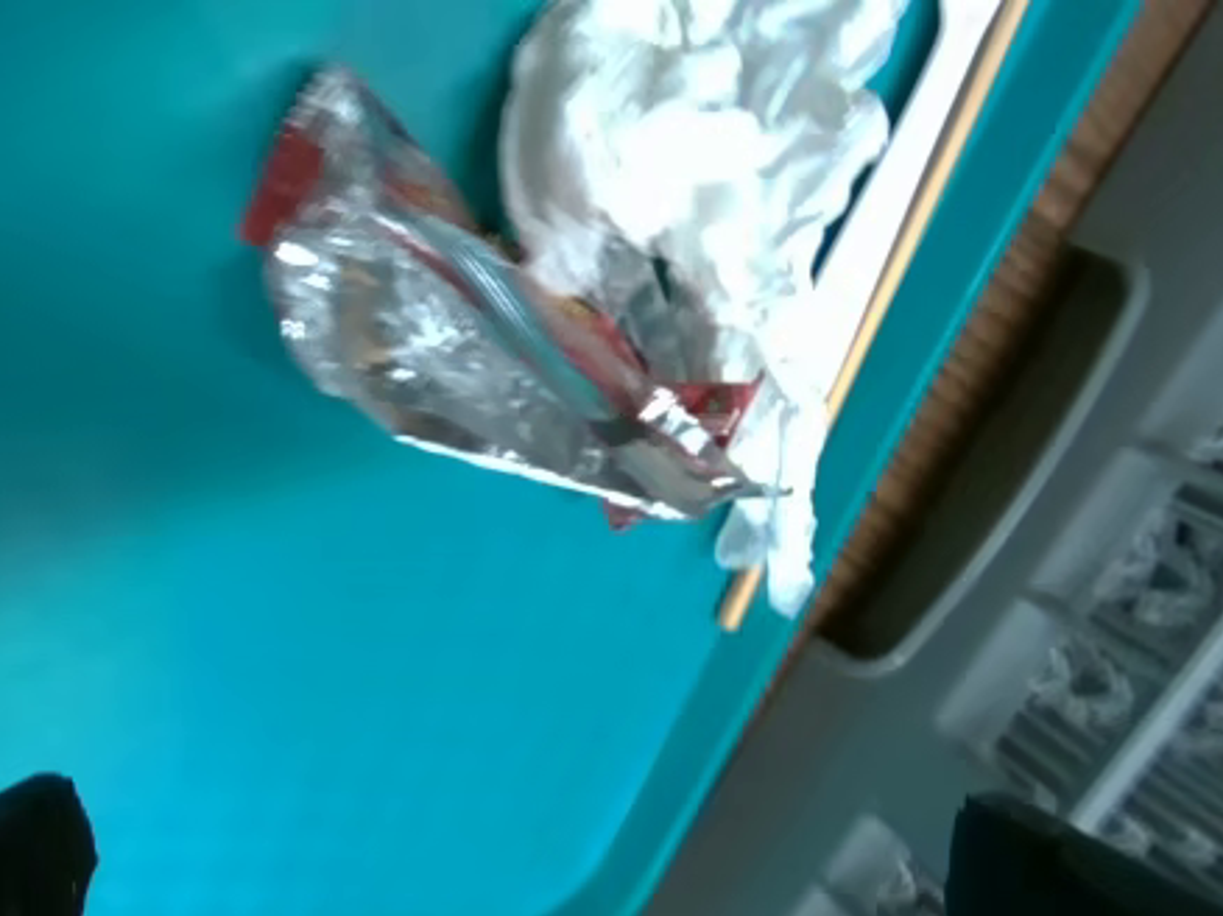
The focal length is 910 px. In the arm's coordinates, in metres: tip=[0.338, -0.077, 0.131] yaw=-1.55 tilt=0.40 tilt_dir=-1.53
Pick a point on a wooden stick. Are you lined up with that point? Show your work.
Wooden stick: pixel (746, 585)
Spot straight below the gripper: (289, 412)
Offset right in the image ~ 0.132 m
Offset up in the image ~ -0.073 m
Image right, in the arm's axes = (cos(yaw), sin(yaw)) = (cos(-1.55), sin(-1.55)) = (0.021, -1.000)
Image up, in the arm's axes = (-sin(yaw), cos(yaw)) = (1.000, 0.021)
Move = offset right * image right + offset up * image up = 0.132 * (0.021, -1.000) + (-0.073) * (1.000, 0.021) = (-0.070, -0.134) m
Goal = tip + move = (0.338, -0.077) + (-0.070, -0.134) = (0.268, -0.211) m
Length of the move = sqrt((-0.070)**2 + (-0.134)**2) = 0.151 m
Lined up (within 0.02 m)? 0.151 >= 0.02, so no
